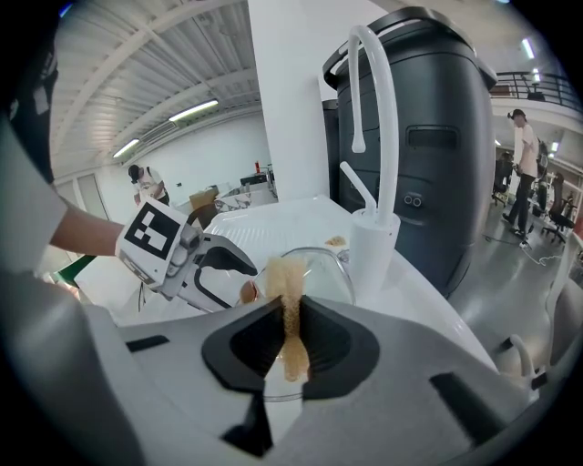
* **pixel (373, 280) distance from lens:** 15 cm
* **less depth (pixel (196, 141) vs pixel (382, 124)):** pixel (382, 124)
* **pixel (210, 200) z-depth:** 364 cm
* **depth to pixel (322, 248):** 28 cm
